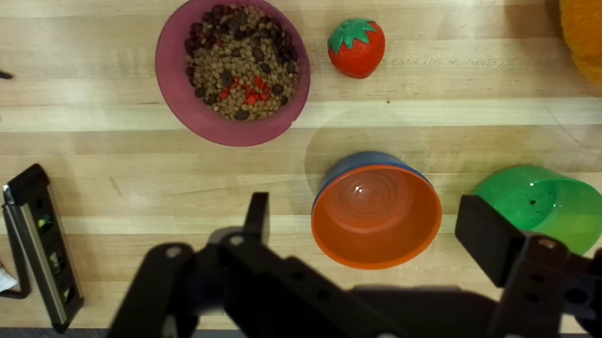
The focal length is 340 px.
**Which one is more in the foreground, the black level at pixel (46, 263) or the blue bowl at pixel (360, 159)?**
Measured from the camera, the closer of the black level at pixel (46, 263) and the blue bowl at pixel (360, 159) is the blue bowl.

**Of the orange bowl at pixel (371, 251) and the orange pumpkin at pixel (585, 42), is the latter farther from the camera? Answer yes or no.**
No.

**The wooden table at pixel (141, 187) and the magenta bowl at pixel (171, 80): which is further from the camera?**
Between the wooden table at pixel (141, 187) and the magenta bowl at pixel (171, 80), the object deeper in the scene is the wooden table.

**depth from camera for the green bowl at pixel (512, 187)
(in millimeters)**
The green bowl at pixel (512, 187) is at a depth of 324 mm.

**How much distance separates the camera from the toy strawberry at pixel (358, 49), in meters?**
The toy strawberry at pixel (358, 49) appears at a camera distance of 0.259 m.

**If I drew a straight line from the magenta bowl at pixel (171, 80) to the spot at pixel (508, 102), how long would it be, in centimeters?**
The distance of the magenta bowl at pixel (171, 80) from the spot at pixel (508, 102) is about 30.0 cm.

